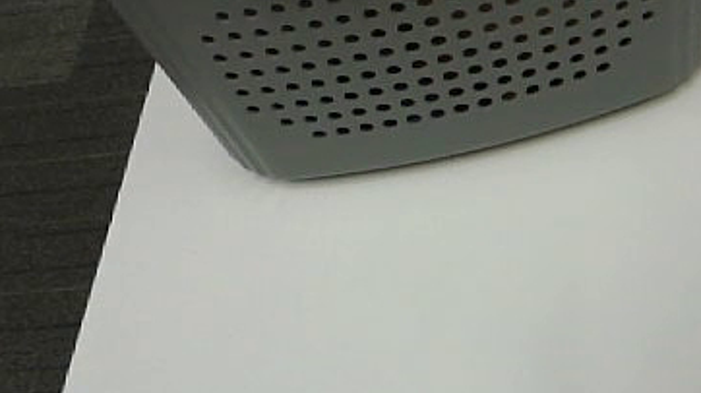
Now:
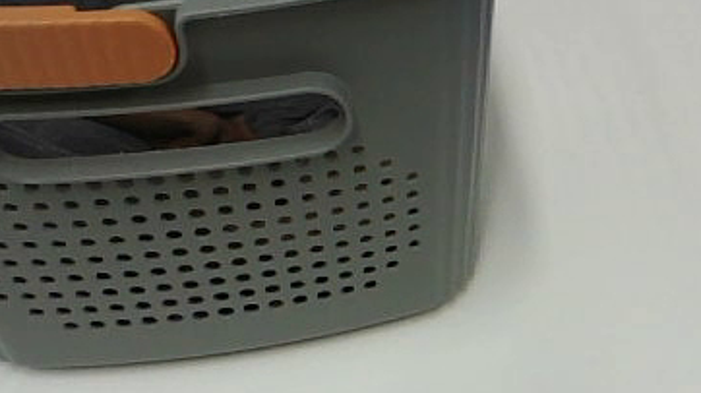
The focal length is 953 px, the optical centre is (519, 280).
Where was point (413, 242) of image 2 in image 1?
[647, 14]
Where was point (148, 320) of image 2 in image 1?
[389, 123]
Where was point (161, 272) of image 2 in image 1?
[396, 69]
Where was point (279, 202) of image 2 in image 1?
out of view
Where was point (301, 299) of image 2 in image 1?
[533, 89]
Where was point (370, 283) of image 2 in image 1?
[603, 66]
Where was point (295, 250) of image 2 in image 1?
[524, 34]
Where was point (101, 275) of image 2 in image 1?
[341, 78]
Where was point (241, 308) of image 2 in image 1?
[475, 104]
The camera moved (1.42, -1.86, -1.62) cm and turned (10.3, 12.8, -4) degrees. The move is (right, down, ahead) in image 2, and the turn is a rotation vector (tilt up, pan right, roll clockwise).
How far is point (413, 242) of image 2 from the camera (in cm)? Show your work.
Match in image 1: (647, 14)
Lens distortion: small
With the camera's turn undone = (647, 14) rotated by (-10.3, -12.8, 4) degrees = (444, 195)
Disparity in y = 195 − 242 = -47 px
Pixels from centre = 195 − 280 = -85 px
Depth = (focal length × move down − pixels from centre × move ahead) ÷ disparity = (953 × (-1.86) − (-85) × (-1.62)) ÷ (-47) = (-1772.58 − 137.7) ÷ (-47) = -1910.28 ÷ (-47) = 40.6 cm
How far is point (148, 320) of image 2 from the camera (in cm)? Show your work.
Match in image 1: (389, 123)
Lens distortion: small
With the camera's turn undone = (389, 123) rotated by (-10.3, -12.8, 4) degrees = (171, 276)
Disparity in y = 276 − 320 = -44 px
Pixels from centre = 276 − 280 = -4 px
Depth = (focal length × move down − pixels from centre × move ahead) ÷ disparity = (953 × (-1.86) − (-4) × (-1.62)) ÷ (-44) = (-1772.58 − 6.48) ÷ (-44) = -1779.06 ÷ (-44) = 40.4 cm
